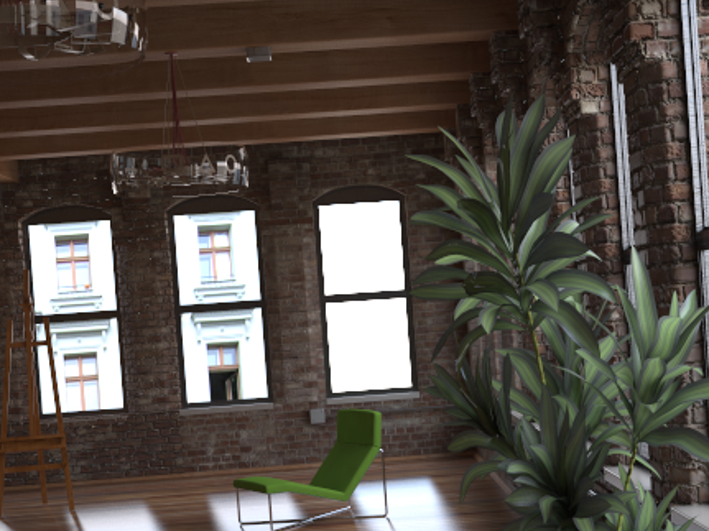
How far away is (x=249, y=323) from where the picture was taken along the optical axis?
49.3ft

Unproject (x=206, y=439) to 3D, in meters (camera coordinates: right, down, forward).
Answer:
(-1.50, 1.77, 14.82)

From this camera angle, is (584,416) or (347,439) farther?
(347,439)

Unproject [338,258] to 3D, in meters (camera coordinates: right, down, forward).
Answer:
(-0.17, -0.06, 15.07)

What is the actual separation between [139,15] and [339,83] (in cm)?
599

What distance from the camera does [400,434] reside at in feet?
48.7

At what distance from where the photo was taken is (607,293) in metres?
3.99

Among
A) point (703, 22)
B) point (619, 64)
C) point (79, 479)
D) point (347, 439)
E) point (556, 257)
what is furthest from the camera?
point (79, 479)

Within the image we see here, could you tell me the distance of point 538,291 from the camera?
3.96 metres

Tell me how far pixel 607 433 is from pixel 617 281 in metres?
2.65

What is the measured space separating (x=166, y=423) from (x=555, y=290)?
36.9 feet

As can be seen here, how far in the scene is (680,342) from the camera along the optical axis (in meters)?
3.95

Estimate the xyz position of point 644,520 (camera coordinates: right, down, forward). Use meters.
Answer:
(0.89, 0.79, 4.43)

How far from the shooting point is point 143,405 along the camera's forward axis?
1484cm

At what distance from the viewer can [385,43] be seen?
8.82 metres

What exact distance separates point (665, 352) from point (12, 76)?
7.37 ft

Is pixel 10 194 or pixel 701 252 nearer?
pixel 701 252

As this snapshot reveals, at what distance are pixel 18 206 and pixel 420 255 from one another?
4065 millimetres

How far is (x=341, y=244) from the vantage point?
1508 cm

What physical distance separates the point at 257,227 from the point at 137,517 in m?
4.07

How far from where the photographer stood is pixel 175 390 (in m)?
14.9

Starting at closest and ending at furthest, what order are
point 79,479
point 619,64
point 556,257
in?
point 556,257 < point 619,64 < point 79,479

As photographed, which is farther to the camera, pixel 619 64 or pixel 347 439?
pixel 347 439
